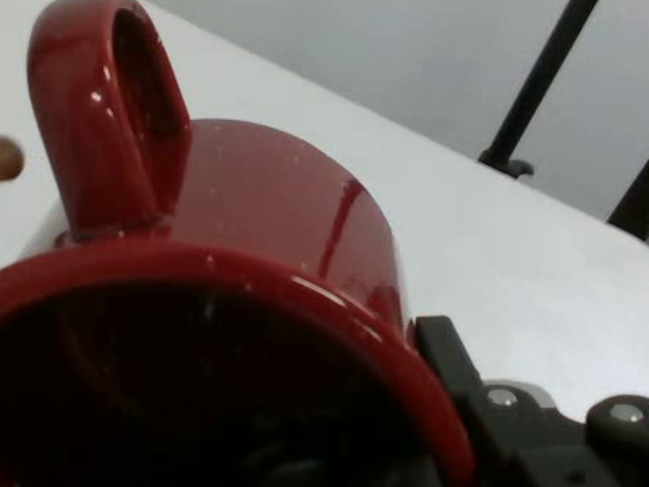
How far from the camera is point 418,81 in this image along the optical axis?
1.067 m

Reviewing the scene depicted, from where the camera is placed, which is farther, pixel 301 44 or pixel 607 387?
pixel 301 44

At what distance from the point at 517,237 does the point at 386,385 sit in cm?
47.0

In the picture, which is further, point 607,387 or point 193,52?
point 193,52

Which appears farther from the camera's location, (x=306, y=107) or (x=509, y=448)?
(x=306, y=107)

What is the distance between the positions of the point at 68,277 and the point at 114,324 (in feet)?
0.233

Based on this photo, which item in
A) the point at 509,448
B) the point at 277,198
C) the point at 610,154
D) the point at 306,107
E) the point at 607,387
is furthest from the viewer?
the point at 610,154

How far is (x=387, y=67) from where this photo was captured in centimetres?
106.4

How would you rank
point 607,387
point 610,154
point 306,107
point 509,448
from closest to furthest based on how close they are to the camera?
point 509,448
point 607,387
point 306,107
point 610,154

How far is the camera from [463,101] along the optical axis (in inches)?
42.06

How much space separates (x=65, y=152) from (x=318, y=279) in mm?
40

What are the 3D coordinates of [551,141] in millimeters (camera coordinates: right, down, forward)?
(238, -108, 1062)

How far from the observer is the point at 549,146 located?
1.066 metres

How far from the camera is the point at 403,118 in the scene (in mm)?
1095

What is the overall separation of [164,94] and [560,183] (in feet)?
3.109

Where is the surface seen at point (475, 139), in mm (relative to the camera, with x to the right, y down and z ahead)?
(164, -114, 1092)

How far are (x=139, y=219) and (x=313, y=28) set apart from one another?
3.097 ft

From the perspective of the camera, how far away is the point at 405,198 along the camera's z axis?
0.582 metres

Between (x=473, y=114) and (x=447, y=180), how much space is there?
0.477 meters

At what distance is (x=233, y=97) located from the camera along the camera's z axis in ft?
1.965

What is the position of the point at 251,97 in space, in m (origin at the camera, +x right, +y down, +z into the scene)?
(-0.045, -0.091, 0.606)

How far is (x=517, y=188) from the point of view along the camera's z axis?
0.639 metres

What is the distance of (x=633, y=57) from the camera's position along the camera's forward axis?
3.269 ft
